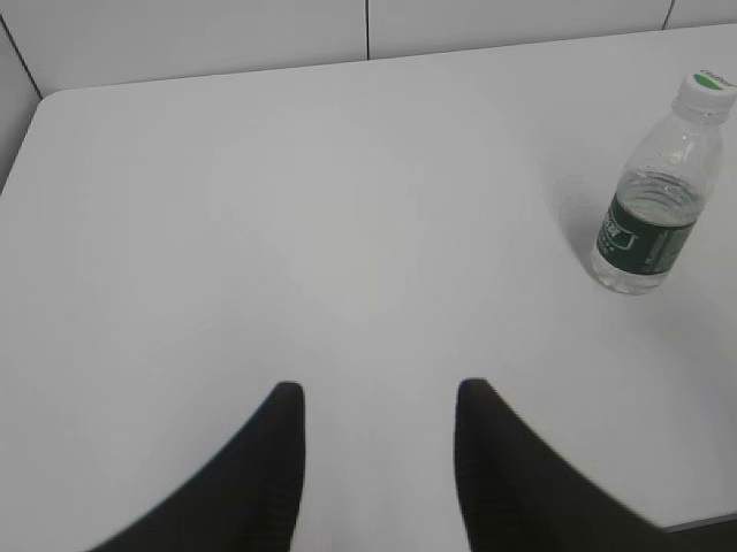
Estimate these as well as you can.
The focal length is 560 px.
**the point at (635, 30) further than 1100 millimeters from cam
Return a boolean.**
False

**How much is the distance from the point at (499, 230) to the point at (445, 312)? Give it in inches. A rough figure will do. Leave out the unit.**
4

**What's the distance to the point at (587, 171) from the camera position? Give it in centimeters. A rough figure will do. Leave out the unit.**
50

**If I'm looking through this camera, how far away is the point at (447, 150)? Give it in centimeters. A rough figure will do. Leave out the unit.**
53

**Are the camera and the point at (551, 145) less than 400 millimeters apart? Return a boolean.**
False

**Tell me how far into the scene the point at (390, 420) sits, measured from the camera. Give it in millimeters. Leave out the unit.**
346

